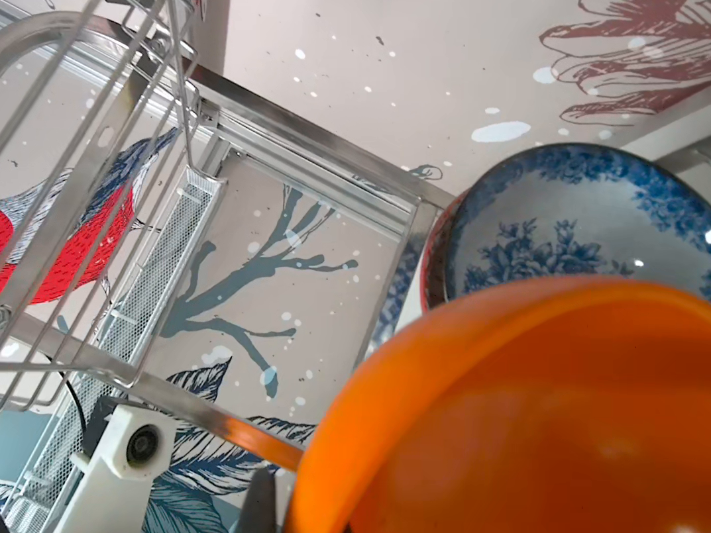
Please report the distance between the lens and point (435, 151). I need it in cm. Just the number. 56.6
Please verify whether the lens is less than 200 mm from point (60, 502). Nope.
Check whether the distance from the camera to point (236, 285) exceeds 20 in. Yep.
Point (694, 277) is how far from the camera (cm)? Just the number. 21.1
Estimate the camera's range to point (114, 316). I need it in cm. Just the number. 57.6
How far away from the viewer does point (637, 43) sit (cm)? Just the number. 35.2
